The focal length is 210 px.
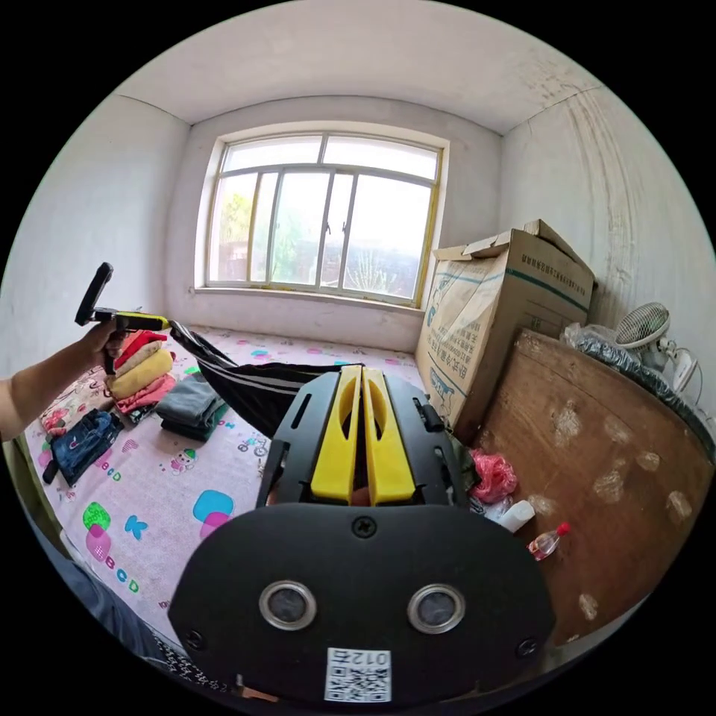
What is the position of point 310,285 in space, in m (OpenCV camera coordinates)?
(-0.616, -0.983, 2.424)

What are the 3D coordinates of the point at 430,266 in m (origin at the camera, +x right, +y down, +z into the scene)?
(0.805, -1.134, 2.178)

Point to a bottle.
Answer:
[548,541]

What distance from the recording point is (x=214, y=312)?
7.780ft

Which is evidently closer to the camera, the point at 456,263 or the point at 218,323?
the point at 456,263

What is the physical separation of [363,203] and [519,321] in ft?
7.081

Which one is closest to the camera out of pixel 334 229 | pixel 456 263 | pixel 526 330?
pixel 526 330

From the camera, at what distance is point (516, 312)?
0.838 m

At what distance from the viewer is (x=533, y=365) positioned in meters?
0.733

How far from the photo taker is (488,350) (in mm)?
941

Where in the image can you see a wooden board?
[619, 476]

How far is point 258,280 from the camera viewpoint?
2456mm

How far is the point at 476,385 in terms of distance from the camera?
1023 millimetres

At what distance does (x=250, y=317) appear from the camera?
238.9 centimetres

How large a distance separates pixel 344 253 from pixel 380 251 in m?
0.418

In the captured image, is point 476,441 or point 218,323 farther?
point 218,323

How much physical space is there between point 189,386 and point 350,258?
2.136 metres

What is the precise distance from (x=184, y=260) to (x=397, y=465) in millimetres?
3419

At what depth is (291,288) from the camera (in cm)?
242.4
